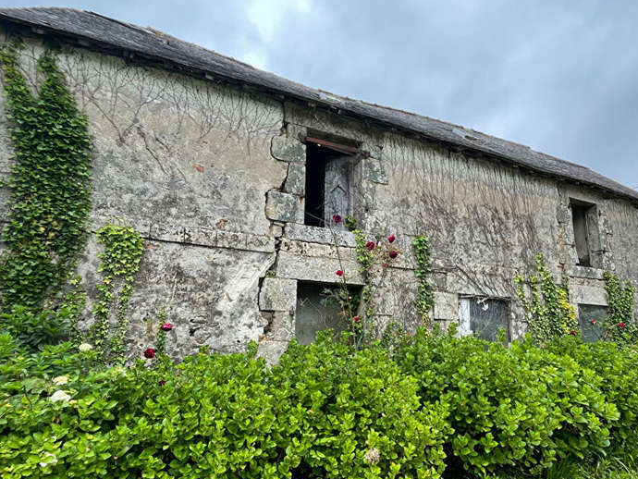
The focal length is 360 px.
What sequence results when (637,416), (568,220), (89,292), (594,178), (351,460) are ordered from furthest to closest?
(594,178) → (568,220) → (89,292) → (637,416) → (351,460)

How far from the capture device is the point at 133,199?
185 inches

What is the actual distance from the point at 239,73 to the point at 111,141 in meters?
2.04

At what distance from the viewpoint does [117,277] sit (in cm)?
439

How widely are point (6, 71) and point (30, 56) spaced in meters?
0.34

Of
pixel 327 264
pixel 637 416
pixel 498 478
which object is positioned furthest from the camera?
pixel 327 264

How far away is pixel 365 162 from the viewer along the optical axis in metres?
5.99

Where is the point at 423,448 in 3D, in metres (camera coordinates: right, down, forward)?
(0.76, 1.48, 2.37)

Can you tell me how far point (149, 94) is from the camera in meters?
5.10

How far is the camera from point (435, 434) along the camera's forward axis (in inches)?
95.1

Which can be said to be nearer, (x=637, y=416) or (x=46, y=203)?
(x=637, y=416)

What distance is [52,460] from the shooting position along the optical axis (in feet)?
5.77

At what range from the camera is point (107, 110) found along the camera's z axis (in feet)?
15.9

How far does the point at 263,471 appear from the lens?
205 centimetres

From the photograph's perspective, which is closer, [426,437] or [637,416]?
[426,437]

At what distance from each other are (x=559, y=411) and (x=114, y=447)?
10.4 ft

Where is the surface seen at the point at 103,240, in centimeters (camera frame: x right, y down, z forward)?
(-244, 5, 443)

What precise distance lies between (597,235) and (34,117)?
1011cm

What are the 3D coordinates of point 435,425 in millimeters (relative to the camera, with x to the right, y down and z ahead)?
(863, 1370, 2451)

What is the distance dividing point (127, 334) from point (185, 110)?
298 centimetres

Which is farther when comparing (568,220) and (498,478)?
(568,220)

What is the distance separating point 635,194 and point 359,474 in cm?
1056

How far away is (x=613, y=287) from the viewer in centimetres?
722
